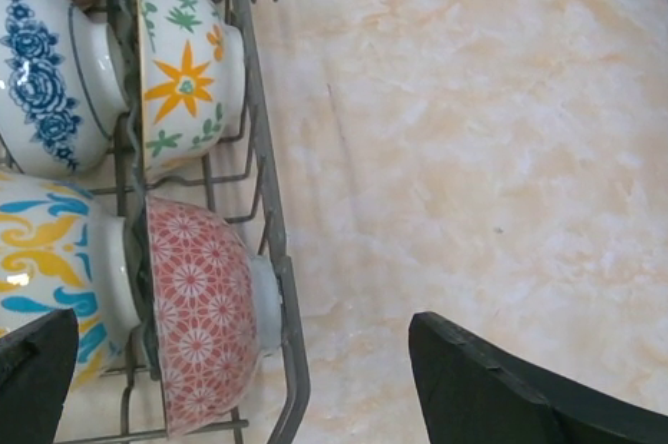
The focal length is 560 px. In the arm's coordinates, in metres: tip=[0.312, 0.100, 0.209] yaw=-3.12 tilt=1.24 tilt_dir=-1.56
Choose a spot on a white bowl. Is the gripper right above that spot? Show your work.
White bowl: pixel (50, 68)
Where the gripper would land: (239, 378)
Error right in the image ≈ -0.091 m
Error up in the image ≈ 0.139 m
Image right, in the arm's axes = (cos(yaw), sin(yaw)) = (cos(-3.12), sin(-3.12)) = (-1.000, -0.022)
Image up, in the arm's axes = (-sin(yaw), cos(yaw)) = (0.022, -1.000)
Move = error right · image right + error up · image up = -0.091 · (-1.000, -0.022) + 0.139 · (0.022, -1.000) = (0.094, -0.137) m
Target = tip + move = (0.312, 0.100) + (0.094, -0.137) = (0.406, -0.037) m
Distance to move = √(0.094² + (-0.137)²) = 0.166 m
Lined up (within 0.02 m)? 0.166 ≥ 0.02, so no
